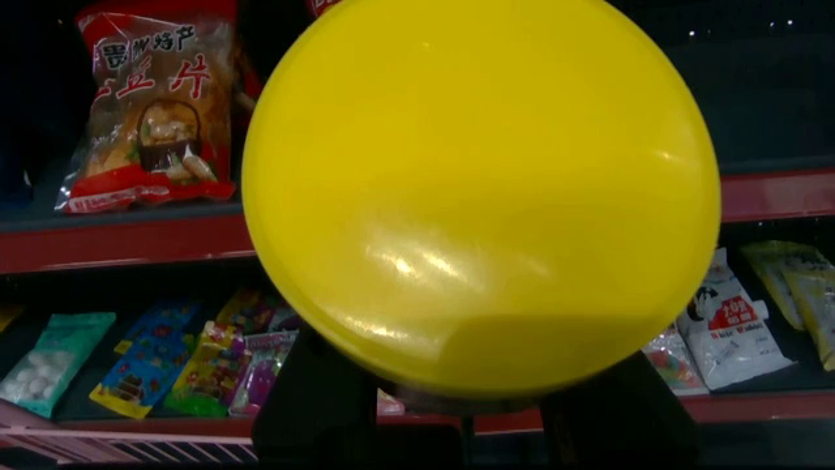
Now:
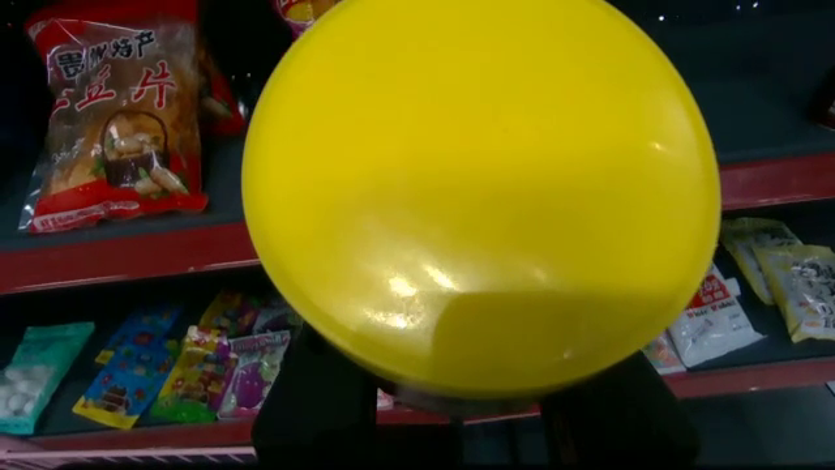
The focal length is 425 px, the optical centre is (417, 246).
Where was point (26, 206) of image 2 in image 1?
[62, 188]
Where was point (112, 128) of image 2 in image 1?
[149, 116]
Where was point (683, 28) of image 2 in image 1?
[713, 43]
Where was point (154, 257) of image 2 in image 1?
[180, 242]
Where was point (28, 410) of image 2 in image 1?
[47, 394]
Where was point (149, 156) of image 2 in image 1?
[182, 143]
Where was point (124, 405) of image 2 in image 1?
[139, 395]
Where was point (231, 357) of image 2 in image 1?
[245, 353]
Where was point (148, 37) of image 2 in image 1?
[188, 31]
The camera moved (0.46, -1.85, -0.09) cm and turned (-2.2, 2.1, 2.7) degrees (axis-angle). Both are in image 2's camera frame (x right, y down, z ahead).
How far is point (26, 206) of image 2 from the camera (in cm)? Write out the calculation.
Same point in image 1: (62, 188)
Lens distortion: small
With the camera's turn undone = (62, 188) rotated by (2.2, -2.1, -2.7) degrees = (30, 187)
Shift in y = 187 − 206 = -19 px
Pixels from centre = 187 − 246 = -59 px
Depth = (focal length × move down − pixels from centre × move ahead) / shift = (425 × (-1.85) − (-59) × (-0.09)) / (-19) = (-786.25 − 5.31) / (-19) = -791.56 / (-19) = 41.7 cm
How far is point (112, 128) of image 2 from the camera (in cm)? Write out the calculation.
Same point in image 1: (149, 116)
Lens distortion: small
With the camera's turn undone = (149, 116) rotated by (2.2, -2.1, -2.7) degrees = (117, 108)
Shift in y = 108 − 128 = -20 px
Pixels from centre = 108 − 246 = -138 px
Depth = (focal length × move down − pixels from centre × move ahead) / shift = (425 × (-1.85) − (-138) × (-0.09)) / (-20) = (-786.25 − 12.42) / (-20) = -798.67 / (-20) = 39.9 cm
